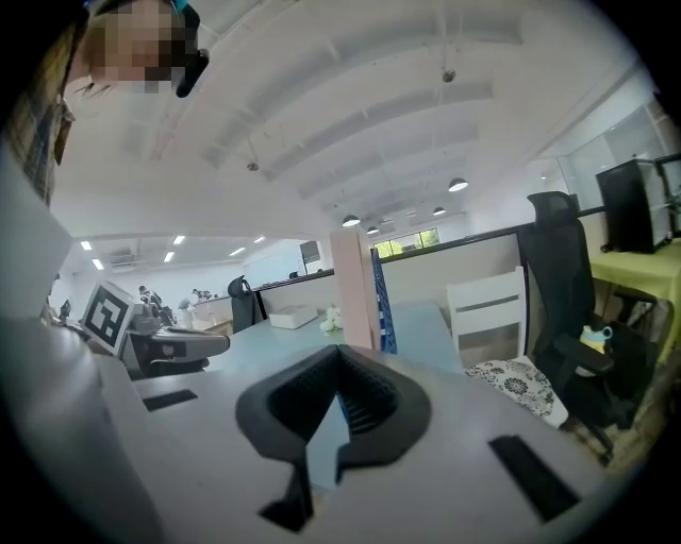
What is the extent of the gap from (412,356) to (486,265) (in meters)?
0.65

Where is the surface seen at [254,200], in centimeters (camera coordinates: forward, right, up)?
(348.2, -210.4, 166.8)

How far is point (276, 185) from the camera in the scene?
392.7 cm

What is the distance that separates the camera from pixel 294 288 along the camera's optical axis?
1110 millimetres

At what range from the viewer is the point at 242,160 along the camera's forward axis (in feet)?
8.36

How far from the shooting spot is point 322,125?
98.70 inches

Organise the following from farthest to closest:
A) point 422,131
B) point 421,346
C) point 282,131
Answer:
point 422,131 > point 282,131 > point 421,346

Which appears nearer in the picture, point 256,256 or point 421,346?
point 421,346

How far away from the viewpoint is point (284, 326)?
0.86 meters

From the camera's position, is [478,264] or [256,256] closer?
[478,264]

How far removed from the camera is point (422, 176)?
14.280 feet

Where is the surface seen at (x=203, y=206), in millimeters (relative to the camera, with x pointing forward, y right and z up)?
(2423, -2642, 1191)

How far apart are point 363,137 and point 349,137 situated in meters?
0.31

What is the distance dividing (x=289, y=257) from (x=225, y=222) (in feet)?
10.12

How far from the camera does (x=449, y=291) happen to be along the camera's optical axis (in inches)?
24.36

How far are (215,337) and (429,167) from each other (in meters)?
5.57

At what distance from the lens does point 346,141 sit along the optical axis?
118.94 inches

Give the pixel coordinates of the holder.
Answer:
(381, 303)

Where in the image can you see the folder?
(351,287)
